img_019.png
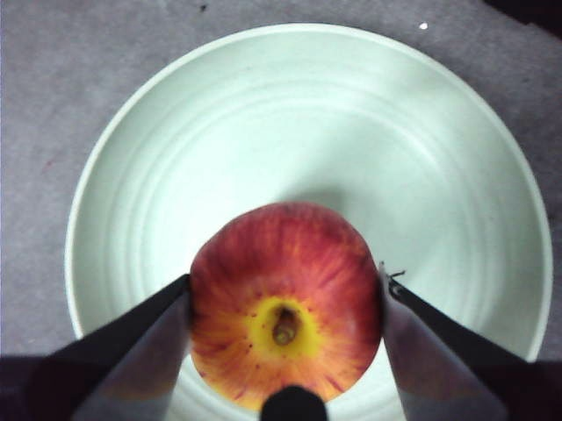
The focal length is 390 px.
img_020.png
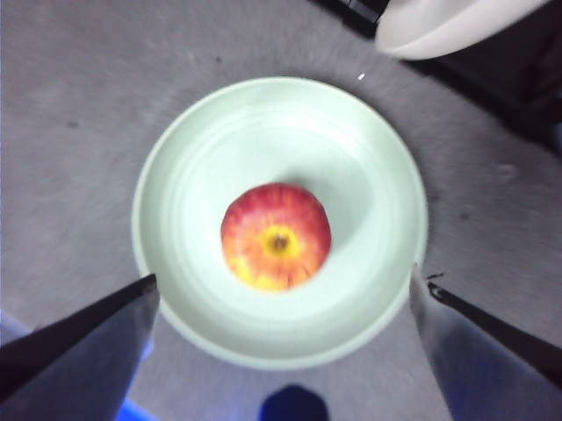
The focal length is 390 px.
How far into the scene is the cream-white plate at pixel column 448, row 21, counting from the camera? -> 16.9 centimeters
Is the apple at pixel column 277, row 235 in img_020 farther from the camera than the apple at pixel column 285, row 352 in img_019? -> yes
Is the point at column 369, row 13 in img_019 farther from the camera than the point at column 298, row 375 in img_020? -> no
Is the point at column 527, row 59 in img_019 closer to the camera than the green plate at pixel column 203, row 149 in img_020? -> yes
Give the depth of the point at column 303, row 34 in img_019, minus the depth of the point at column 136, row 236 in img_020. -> -10.8 centimeters
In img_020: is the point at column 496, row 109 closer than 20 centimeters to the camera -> no
